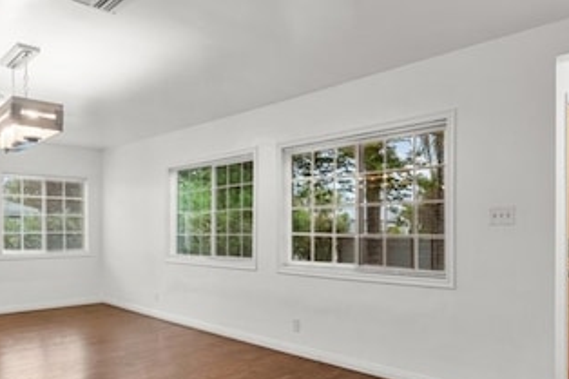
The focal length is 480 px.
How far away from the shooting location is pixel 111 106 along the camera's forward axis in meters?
5.47

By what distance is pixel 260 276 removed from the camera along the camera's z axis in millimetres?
5265

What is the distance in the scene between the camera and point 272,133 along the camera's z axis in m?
5.28

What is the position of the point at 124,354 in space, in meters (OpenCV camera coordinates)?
(-1.60, 1.68, 4.86)

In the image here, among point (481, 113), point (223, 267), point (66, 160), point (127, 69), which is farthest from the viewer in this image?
point (66, 160)

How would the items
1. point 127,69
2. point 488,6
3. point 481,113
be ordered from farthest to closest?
point 127,69 → point 481,113 → point 488,6

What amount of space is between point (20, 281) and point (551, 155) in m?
7.44

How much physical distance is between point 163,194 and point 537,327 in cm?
521

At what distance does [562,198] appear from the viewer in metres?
3.18

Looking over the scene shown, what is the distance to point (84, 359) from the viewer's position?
4.69m

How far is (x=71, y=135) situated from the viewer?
7.20m

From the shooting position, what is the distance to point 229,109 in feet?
18.3

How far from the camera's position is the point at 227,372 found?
420 cm

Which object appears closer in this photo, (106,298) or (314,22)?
(314,22)

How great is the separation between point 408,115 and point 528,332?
190cm

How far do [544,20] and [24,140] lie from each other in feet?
13.7

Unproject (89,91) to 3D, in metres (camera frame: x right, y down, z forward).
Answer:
(-1.86, -0.92, 4.88)

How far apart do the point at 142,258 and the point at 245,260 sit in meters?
2.38

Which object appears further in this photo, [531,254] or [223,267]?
[223,267]

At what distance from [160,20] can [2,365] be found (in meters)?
3.53

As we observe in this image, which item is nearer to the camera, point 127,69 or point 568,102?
point 568,102

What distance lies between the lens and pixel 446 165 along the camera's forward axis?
3.71m

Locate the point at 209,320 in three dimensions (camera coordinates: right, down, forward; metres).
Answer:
(-0.91, 1.63, 5.92)
